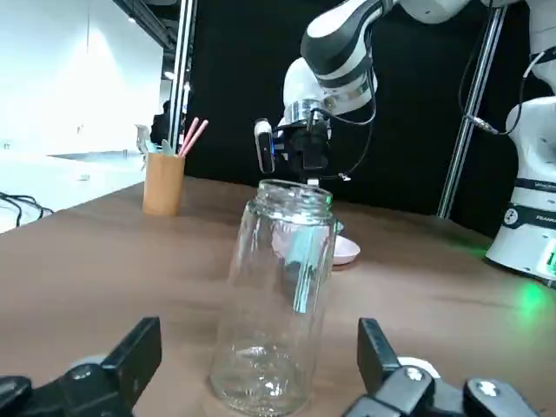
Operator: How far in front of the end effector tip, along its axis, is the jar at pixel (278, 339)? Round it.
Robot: Roughly 9 centimetres
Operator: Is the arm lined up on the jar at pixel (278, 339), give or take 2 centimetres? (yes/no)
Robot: No
